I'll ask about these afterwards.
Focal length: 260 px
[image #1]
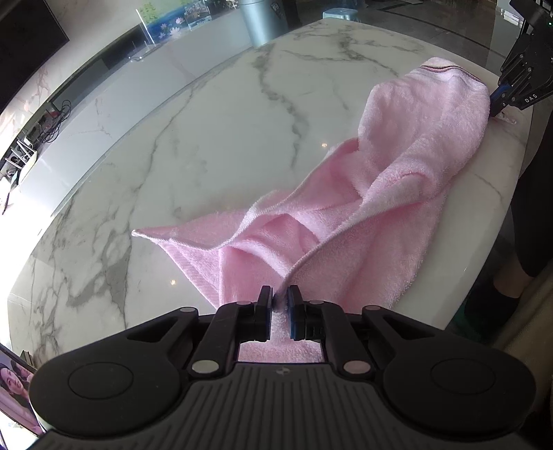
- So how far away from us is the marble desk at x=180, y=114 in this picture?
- 41.4 centimeters.
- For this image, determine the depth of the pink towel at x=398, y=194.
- 18.8 centimeters.
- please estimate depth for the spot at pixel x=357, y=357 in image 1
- 6.4 centimeters.
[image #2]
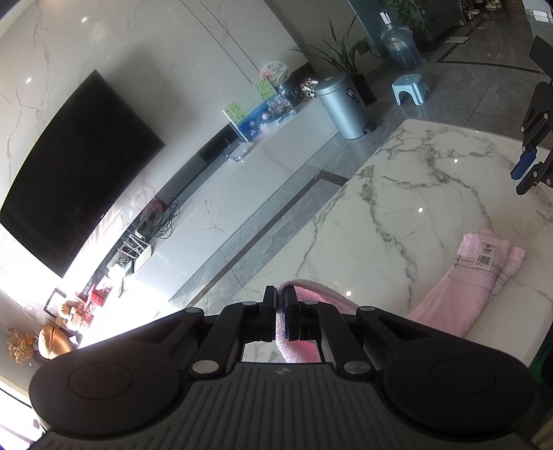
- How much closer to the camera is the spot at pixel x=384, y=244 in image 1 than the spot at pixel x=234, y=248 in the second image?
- 132.9 centimeters.
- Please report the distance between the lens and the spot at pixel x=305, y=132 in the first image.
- 32.0 centimeters.
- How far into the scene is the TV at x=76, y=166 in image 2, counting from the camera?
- 112.6 centimeters.
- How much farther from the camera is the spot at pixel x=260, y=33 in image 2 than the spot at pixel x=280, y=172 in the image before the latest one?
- 110.1 centimeters.
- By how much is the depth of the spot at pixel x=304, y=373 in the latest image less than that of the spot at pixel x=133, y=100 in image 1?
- 105.5 centimeters.
